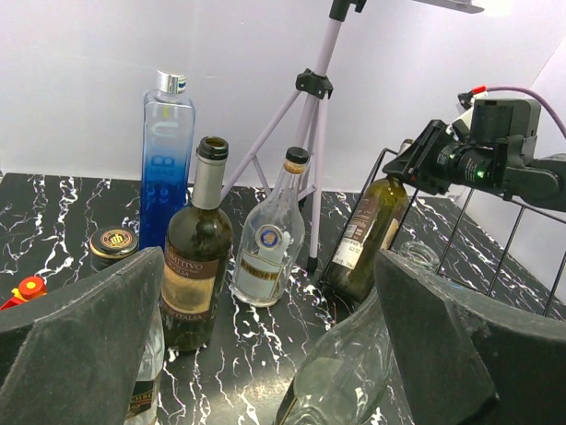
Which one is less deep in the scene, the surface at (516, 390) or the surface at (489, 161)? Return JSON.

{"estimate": "surface at (516, 390)"}

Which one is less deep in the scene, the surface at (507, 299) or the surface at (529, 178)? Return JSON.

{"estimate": "surface at (529, 178)"}

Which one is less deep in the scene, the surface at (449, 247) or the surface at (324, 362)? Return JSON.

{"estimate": "surface at (324, 362)"}

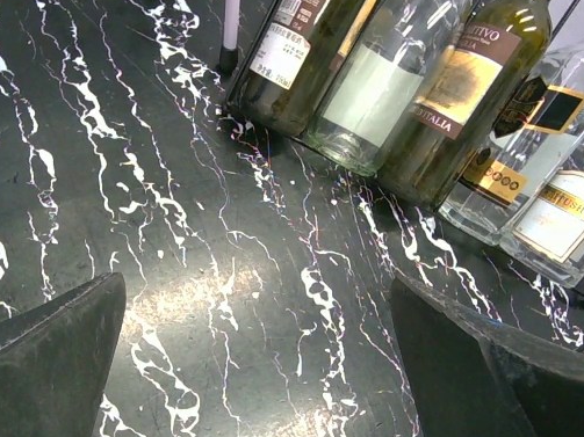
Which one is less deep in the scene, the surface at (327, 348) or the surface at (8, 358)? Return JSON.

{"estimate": "surface at (8, 358)"}

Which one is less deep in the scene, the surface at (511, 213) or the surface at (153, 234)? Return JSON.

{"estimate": "surface at (153, 234)"}

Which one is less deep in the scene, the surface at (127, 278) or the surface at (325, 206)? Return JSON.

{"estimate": "surface at (127, 278)"}

